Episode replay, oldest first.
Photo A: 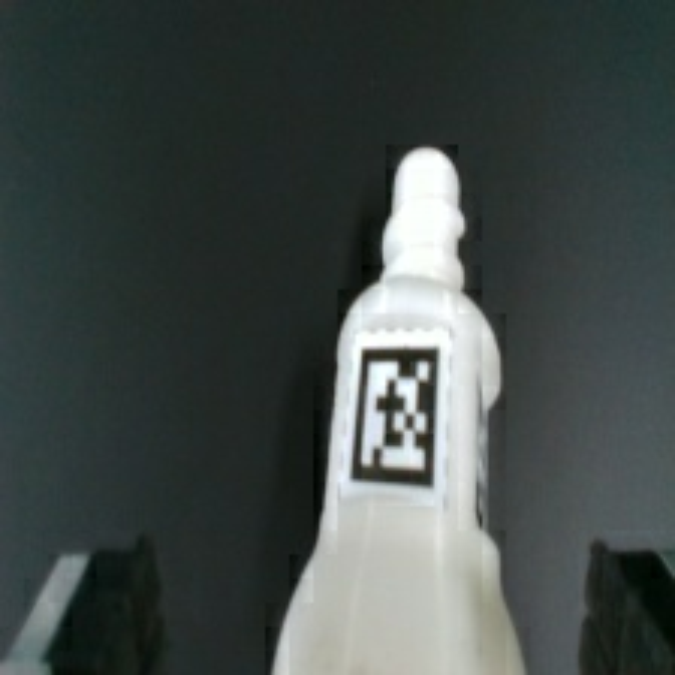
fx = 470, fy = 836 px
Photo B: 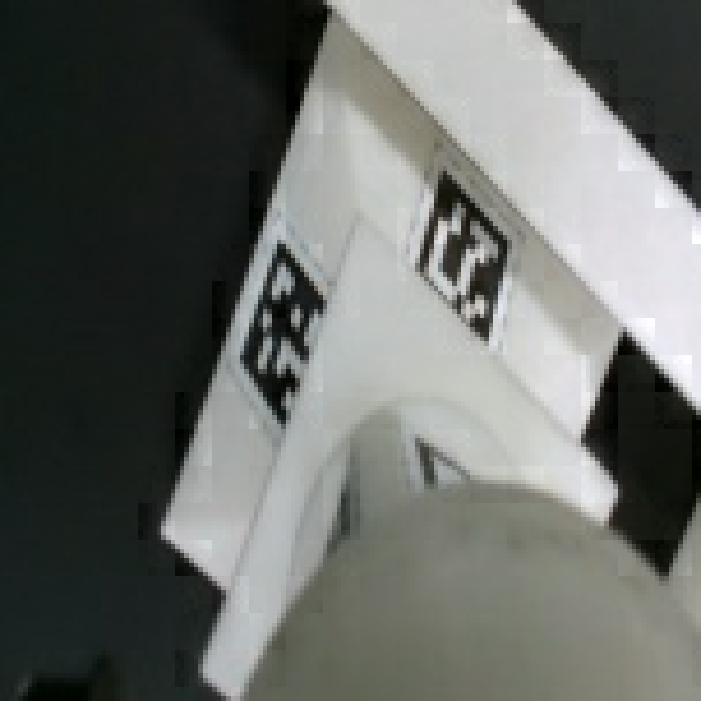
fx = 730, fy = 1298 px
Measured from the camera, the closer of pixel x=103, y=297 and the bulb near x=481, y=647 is the bulb near x=481, y=647.
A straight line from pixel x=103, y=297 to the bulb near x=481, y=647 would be fifteen centimetres long.
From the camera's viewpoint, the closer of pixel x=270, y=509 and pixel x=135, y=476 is pixel x=270, y=509.
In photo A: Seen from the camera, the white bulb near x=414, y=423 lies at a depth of eleven centimetres.
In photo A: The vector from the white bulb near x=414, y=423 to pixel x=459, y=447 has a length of one centimetre.
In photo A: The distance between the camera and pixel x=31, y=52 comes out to eighteen centimetres.
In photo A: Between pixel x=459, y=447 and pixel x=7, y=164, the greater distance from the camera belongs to pixel x=7, y=164.
